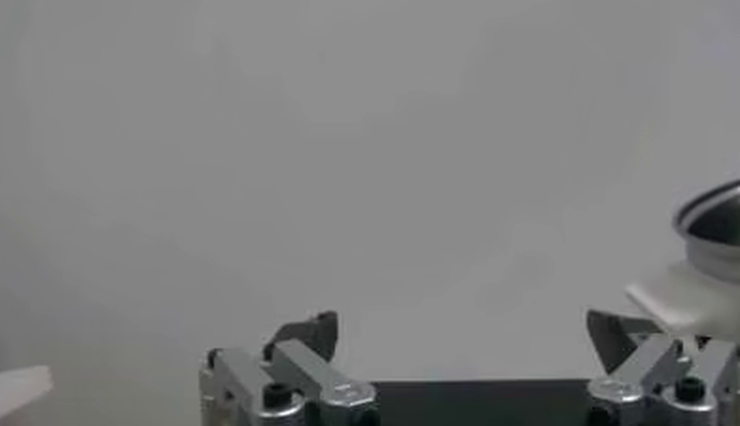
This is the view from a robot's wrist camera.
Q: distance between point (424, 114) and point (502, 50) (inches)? 4.2
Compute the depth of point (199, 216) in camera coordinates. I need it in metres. 0.714
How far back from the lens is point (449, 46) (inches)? 25.3
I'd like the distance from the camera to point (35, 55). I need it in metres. 0.718
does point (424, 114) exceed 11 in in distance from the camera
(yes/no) Yes.
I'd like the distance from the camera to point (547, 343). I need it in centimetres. 67.5
